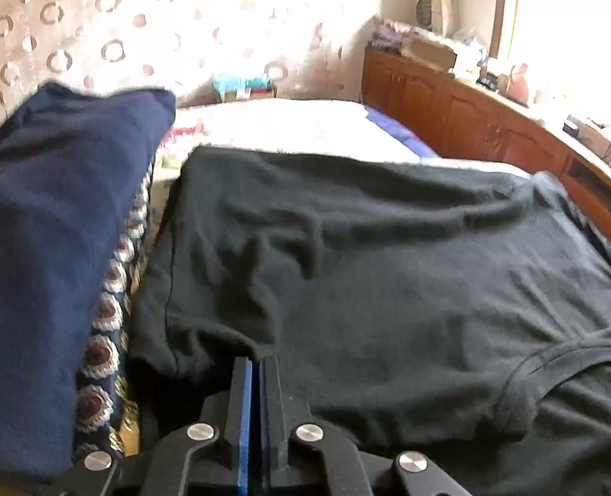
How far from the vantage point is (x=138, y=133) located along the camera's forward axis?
17.6 cm

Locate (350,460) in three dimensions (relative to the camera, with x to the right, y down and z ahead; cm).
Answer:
(1.2, 4.7, 6.2)

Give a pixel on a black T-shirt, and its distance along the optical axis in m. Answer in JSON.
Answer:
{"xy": [398, 260], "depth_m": 0.203}

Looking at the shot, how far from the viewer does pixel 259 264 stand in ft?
0.570

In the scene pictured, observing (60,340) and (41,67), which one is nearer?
(60,340)

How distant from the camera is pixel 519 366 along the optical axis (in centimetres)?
14.5

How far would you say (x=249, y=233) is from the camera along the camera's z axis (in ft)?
0.646

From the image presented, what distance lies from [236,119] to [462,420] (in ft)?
3.915

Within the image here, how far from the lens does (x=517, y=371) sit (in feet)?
0.461

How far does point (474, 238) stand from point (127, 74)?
1.894 m

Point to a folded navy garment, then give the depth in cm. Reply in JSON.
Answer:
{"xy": [12, 270], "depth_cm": 8.0}

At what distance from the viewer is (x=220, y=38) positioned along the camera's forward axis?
1.560 m

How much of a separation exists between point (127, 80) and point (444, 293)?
1921mm

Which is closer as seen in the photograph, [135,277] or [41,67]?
[135,277]

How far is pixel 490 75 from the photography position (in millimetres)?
1448

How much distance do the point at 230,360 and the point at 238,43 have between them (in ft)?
6.435

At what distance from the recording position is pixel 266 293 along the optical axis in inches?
6.38

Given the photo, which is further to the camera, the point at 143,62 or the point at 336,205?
the point at 143,62

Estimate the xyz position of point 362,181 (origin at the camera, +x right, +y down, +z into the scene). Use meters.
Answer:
(0.046, -0.054, 0.263)
